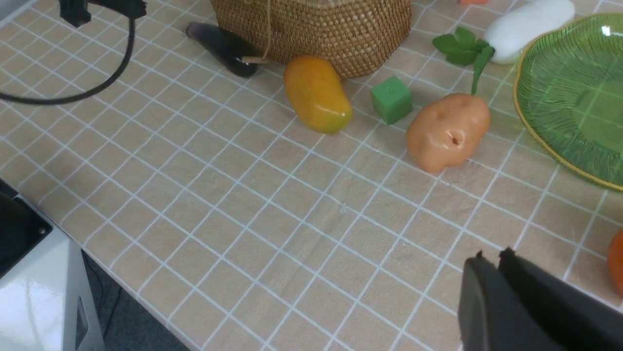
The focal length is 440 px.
From the camera, the spot at pixel x=143, y=330 is more distant than the spot at pixel x=581, y=111 by 75.1 cm.
The distance of the spot at pixel x=143, y=330 from the spot at pixel x=581, y=111 is about 119.0 cm.
Measured from the camera, the spot at pixel x=367, y=179 is 48.8 cm away.
From the look of it, the spot at pixel x=240, y=87 is 59.5 cm from the camera.
Taking depth into account, the spot at pixel x=256, y=166 and the spot at pixel x=367, y=179 are 13.3 cm apart.
